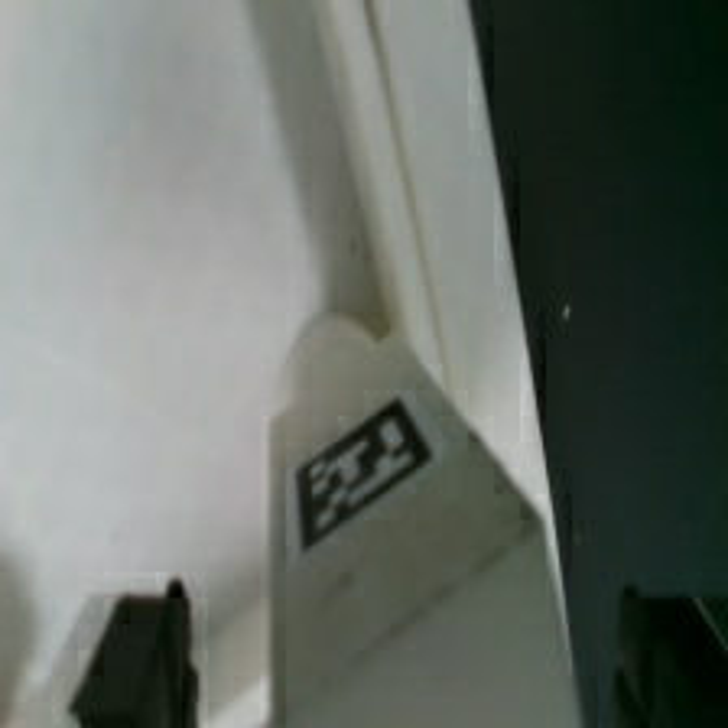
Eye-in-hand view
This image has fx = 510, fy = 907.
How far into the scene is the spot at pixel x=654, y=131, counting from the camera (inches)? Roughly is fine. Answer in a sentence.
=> The distance from the camera to the spot at pixel x=654, y=131 comes out to 6 inches.
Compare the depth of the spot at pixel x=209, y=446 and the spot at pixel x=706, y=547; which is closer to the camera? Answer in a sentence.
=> Between the spot at pixel x=209, y=446 and the spot at pixel x=706, y=547, the one that comes first in depth is the spot at pixel x=209, y=446.
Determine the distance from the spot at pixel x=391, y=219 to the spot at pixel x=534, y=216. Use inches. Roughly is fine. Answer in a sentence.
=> The estimated distance from the spot at pixel x=534, y=216 to the spot at pixel x=391, y=219 is 2 inches.
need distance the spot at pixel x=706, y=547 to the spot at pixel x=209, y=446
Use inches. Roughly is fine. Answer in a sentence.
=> From the spot at pixel x=706, y=547 to the spot at pixel x=209, y=446 it is 7 inches.
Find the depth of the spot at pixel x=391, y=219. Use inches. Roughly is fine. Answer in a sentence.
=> The picture puts the spot at pixel x=391, y=219 at a depth of 5 inches.
